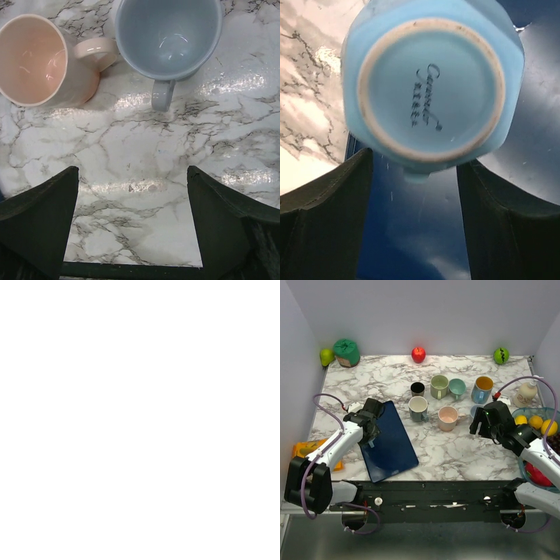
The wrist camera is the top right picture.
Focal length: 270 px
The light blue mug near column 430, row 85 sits 6.8 centimeters from the gripper's fingertips.
